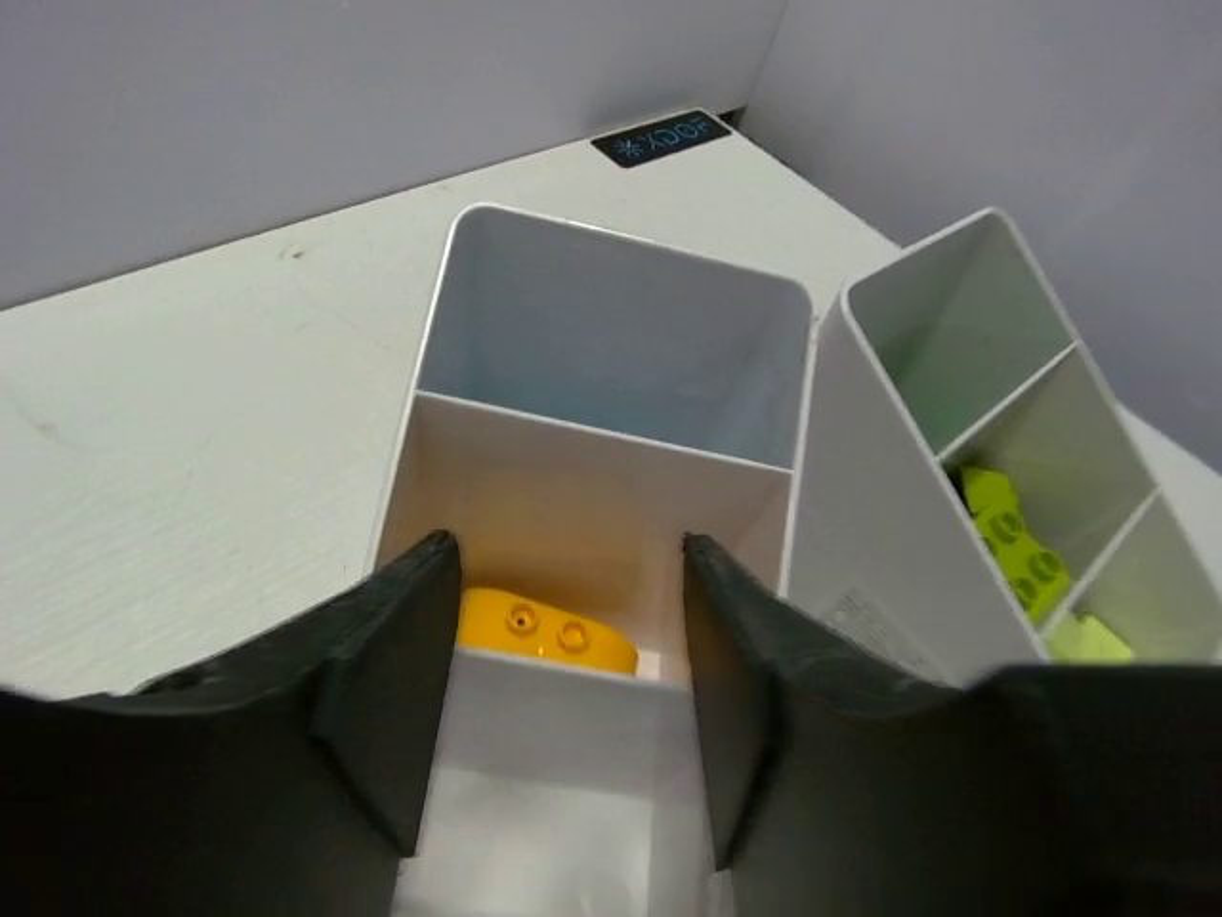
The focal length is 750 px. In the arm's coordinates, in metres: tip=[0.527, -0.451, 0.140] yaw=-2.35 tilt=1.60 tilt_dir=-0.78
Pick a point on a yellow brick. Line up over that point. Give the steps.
Yellow brick: at (545, 631)
Where the gripper would land: (501, 758)
Offset right in the image ≈ 0.006 m
Offset up in the image ≈ 0.023 m
Image right, in the arm's axes = (cos(yaw), sin(yaw)) = (cos(-2.35), sin(-2.35)) = (-0.703, -0.711)
Image up, in the arm's axes = (-sin(yaw), cos(yaw)) = (0.711, -0.703)
Move = offset right × image right + offset up × image up = 0.006 × (-0.703, -0.711) + 0.023 × (0.711, -0.703) = (0.012, -0.020) m
Target = tip + move = (0.527, -0.451) + (0.012, -0.020) = (0.539, -0.471) m
Length of the move = √(0.012² + (-0.020)²) = 0.023 m
Already lined up (within 0.02 m)? 0.023 ≥ 0.02, so no
